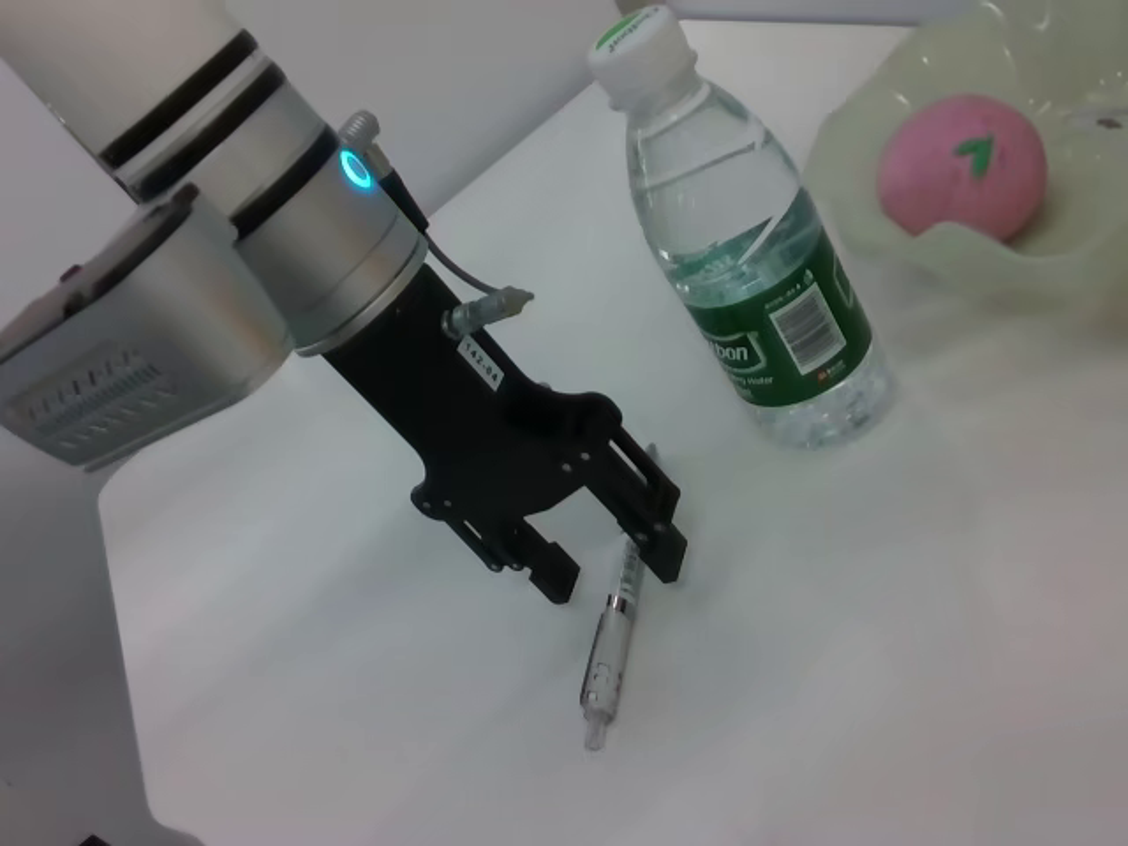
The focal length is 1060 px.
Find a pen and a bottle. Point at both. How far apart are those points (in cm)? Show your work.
Pen: pixel (608, 647), depth ≈ 40.4 cm
Bottle: pixel (748, 267), depth ≈ 37.9 cm
Offset across the image ≈ 14.9 cm
Depth offset = 40.4 − 37.9 = 2.5 cm
Straight-line distance = √(offset across the image² + depth offset²) = √(14.9² + 2.5²) = 15.1 cm
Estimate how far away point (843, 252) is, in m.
0.524
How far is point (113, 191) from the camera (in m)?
0.764
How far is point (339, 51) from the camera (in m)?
0.794
